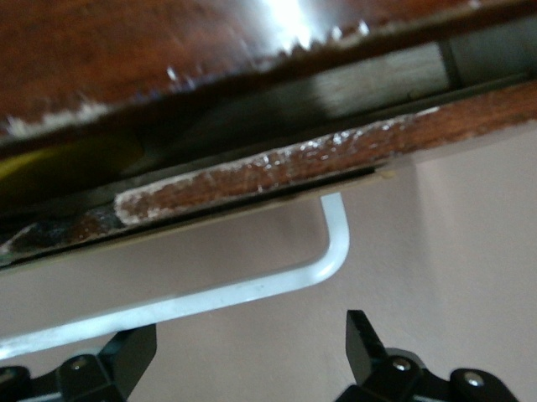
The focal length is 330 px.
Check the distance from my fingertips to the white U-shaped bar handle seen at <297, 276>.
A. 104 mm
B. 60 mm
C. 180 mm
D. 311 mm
B. 60 mm
